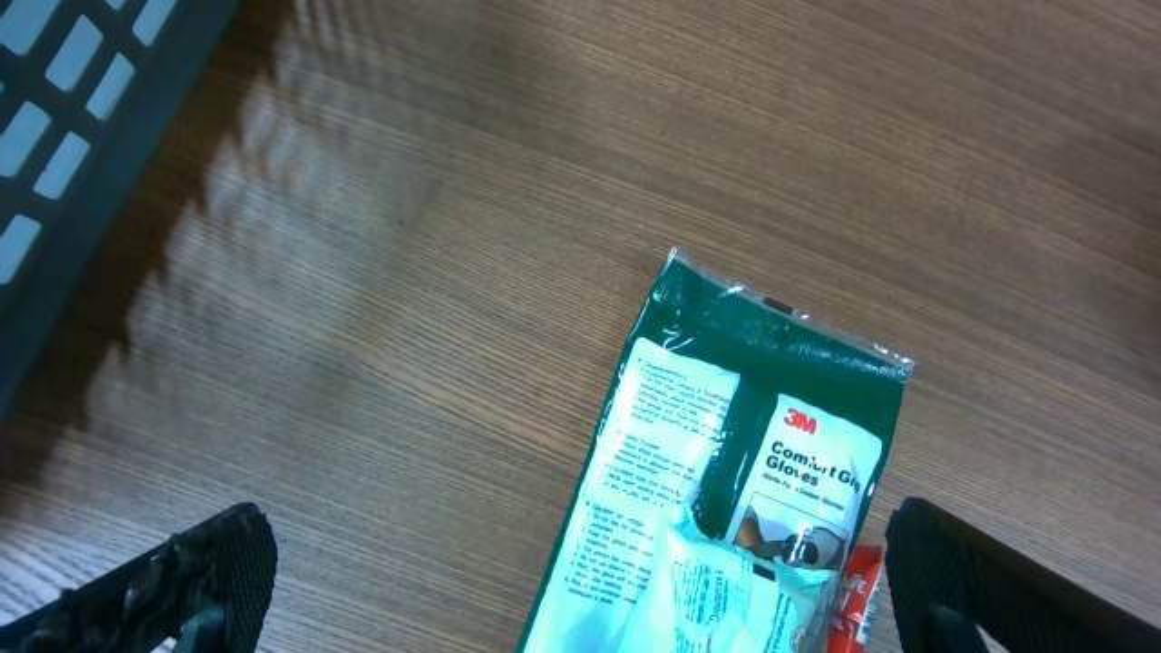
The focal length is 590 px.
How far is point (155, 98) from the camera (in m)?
0.271
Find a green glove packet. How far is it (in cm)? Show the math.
Pixel: (728, 474)
Opposite edges: (590, 448), (855, 542)
Size in pixels = √((855 - 590)² + (542 - 448)²) = 281 px
Physical size ≈ 12.9 cm
Depth = focal length × physical size / size in pixels = 590 × 12.9 / 281 = 27.1 cm
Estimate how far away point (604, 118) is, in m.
0.306
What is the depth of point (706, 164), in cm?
30.7
